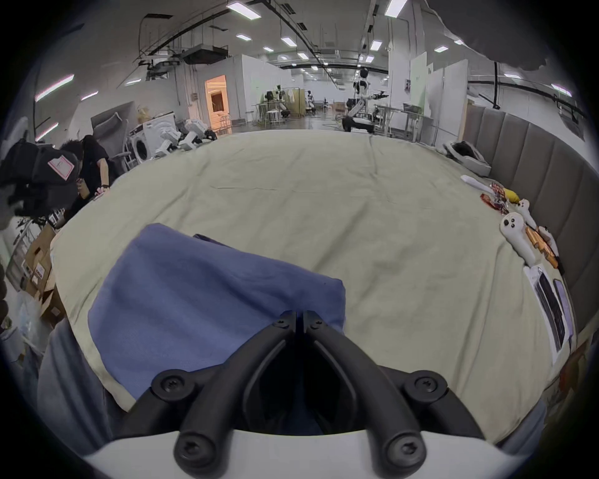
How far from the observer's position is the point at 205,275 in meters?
0.130

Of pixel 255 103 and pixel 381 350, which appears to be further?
pixel 255 103

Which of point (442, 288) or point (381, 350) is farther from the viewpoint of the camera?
point (442, 288)

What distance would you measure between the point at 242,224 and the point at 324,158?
1.034ft

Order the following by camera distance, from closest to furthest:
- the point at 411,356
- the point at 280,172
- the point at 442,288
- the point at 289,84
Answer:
the point at 411,356 → the point at 442,288 → the point at 280,172 → the point at 289,84

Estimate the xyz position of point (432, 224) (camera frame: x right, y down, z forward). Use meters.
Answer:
(0.209, -0.024, 0.228)

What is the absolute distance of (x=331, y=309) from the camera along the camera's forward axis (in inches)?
4.88

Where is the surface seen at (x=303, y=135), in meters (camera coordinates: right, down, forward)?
(0.017, -0.469, 0.707)

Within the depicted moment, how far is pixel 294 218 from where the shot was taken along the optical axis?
23.9cm

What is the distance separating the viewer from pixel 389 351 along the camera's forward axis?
0.112m

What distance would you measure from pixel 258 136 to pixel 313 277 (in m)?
0.852

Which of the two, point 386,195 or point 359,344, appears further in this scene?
point 386,195

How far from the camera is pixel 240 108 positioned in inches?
211.69

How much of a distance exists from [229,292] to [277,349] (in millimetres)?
73

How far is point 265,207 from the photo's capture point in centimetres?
26.2

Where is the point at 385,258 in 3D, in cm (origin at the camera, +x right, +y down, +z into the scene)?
(9.6, 2.1, 18.4)

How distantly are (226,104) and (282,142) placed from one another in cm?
745.1

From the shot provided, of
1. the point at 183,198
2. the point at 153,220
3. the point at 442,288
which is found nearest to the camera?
the point at 442,288

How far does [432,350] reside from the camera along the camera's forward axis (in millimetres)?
105

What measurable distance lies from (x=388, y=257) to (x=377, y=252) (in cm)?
1.4

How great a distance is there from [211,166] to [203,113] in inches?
306.86

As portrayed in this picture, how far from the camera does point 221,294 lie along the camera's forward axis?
0.128 metres

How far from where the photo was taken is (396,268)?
0.570 ft
